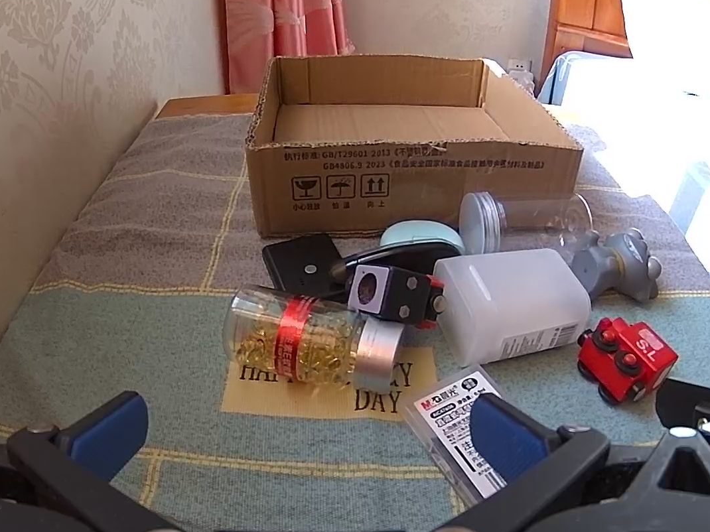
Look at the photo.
If this photo were rotated a full 360 degrees, would the red toy train at [626, 357] end up to the left or right of the capsule jar at [308, 338]? -> right
To keep the black cube toy at [391, 292] from colliding with the white plastic bottle at [511, 302], which sideways direction in the image should it not be moved, left or right? -> right
Packing a shelf left to right in the order shown in the photo, does the white plastic bottle at [511, 302] go in after or before the black cube toy at [391, 292]? -> after
